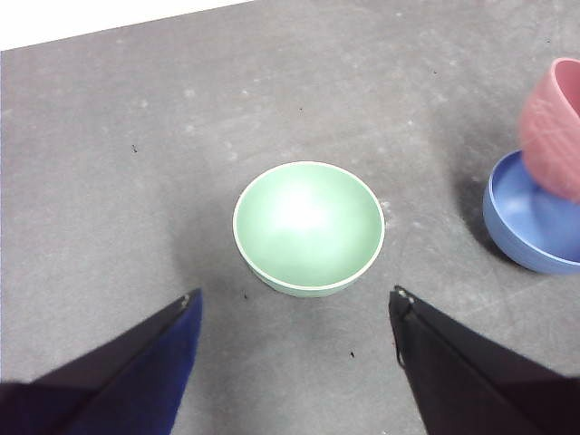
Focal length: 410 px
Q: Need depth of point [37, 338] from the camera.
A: From the viewpoint of this photo, point [37, 338] is 41.5 cm away.
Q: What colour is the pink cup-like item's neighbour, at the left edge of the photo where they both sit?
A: Blue, but they're at the right edge.
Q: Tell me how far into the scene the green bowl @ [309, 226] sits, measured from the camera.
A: Seen from the camera, the green bowl @ [309, 226] lies at a depth of 48.1 cm.
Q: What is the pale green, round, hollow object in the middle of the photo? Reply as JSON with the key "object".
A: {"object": "bowl"}
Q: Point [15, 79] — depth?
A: Point [15, 79] lies at roughly 63.4 cm from the camera.
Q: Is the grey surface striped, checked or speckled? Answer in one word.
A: Speckled
